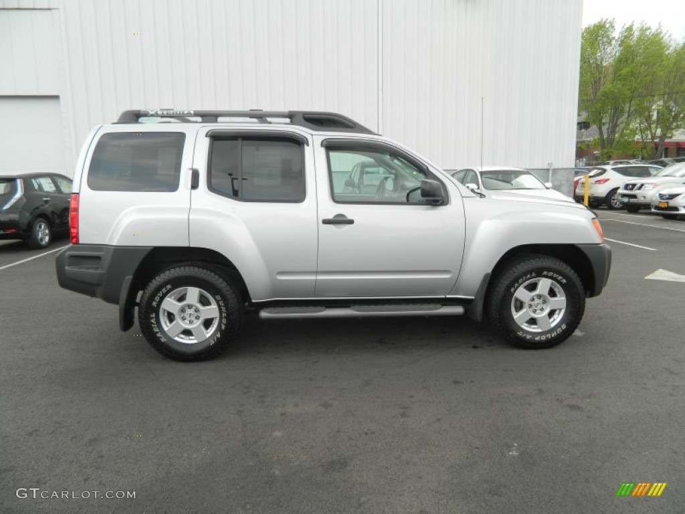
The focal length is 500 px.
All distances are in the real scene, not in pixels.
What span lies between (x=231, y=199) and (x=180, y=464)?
6.63ft

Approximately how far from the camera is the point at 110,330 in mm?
4938

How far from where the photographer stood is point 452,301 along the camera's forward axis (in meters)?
4.28

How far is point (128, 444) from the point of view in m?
2.84

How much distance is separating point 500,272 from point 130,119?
3.39m

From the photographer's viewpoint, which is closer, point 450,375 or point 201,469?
point 201,469

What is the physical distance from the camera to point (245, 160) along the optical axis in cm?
403

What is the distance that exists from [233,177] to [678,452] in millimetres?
3434

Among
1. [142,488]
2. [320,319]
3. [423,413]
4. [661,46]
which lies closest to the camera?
[142,488]

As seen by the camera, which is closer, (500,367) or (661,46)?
(500,367)

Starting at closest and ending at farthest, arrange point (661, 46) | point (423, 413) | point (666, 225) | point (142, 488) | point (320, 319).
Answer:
point (142, 488) < point (423, 413) < point (320, 319) < point (666, 225) < point (661, 46)

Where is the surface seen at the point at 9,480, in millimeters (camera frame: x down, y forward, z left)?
(1120, 2502, 1674)

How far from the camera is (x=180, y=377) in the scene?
12.4 feet

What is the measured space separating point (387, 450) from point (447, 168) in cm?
1221

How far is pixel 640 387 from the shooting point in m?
3.52

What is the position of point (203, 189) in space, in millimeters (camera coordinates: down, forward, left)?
(-533, 3912, 1089)

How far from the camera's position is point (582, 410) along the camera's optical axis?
319cm

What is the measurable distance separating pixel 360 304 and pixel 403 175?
114 cm

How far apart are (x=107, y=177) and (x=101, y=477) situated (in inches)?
90.0

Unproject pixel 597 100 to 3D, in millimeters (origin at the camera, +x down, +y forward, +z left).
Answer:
(-12427, 39656, -20251)

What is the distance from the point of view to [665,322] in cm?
497

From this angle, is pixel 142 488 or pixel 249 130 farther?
pixel 249 130

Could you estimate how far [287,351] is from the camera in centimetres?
432
